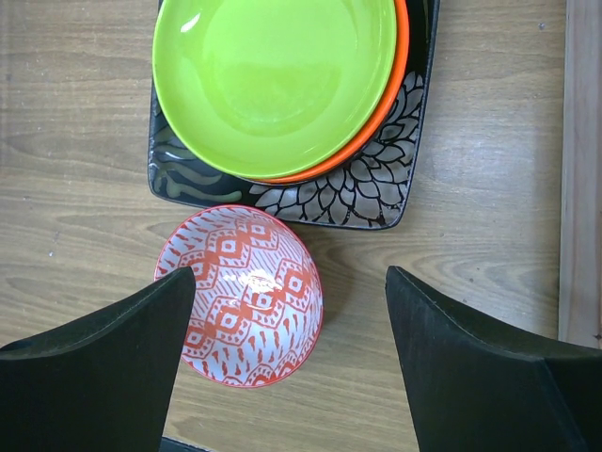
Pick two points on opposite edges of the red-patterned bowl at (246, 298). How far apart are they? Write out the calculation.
Physical span ≈ 11.6 cm
Edges: (213, 208), (272, 382)
Span in pixels = √((272 - 213)² + (382 - 208)²) = 184 px
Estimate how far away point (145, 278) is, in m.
0.316
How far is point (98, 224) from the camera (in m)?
0.325
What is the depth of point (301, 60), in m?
0.219
